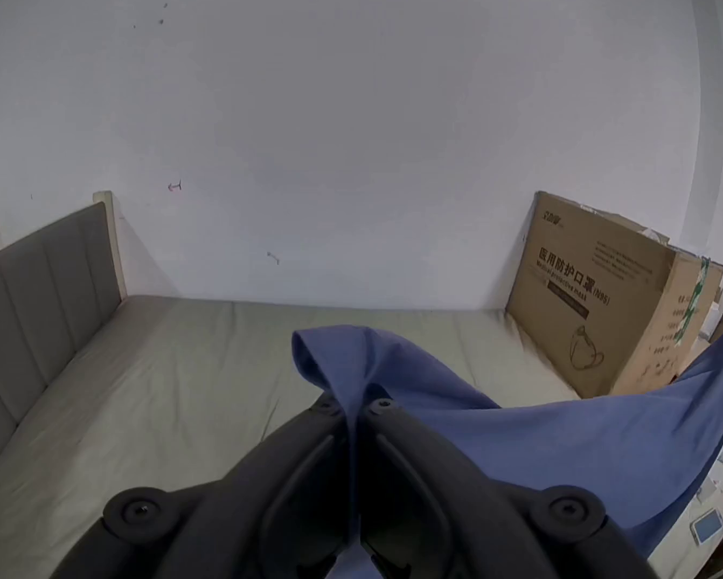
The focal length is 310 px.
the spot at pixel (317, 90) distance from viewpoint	0.757 metres.
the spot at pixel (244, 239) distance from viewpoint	0.933 metres.
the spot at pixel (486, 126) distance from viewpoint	0.866 metres.
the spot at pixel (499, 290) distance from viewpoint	1.178 metres.
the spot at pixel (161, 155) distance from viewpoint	0.762 metres.
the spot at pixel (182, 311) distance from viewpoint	0.909 metres.
